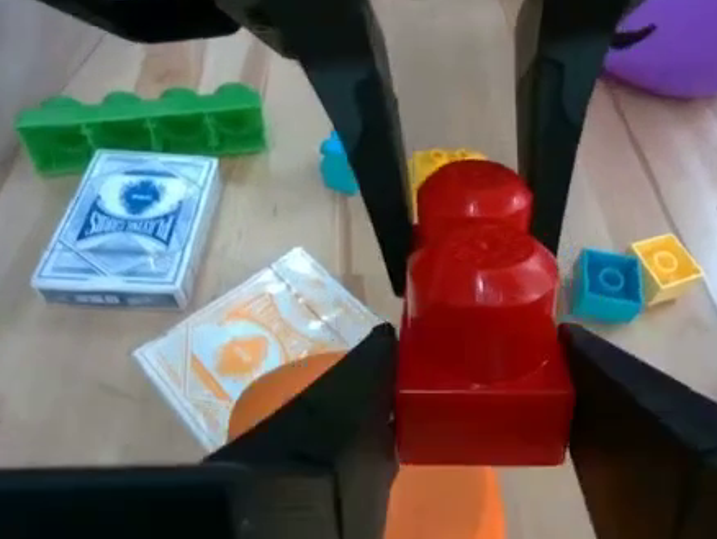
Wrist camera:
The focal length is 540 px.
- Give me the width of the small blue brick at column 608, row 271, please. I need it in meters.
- 0.036 m
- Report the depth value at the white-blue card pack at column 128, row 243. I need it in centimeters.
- 26.0 cm
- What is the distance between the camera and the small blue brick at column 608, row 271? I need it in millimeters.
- 287 mm
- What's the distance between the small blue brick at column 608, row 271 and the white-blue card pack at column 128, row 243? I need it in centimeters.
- 24.5 cm
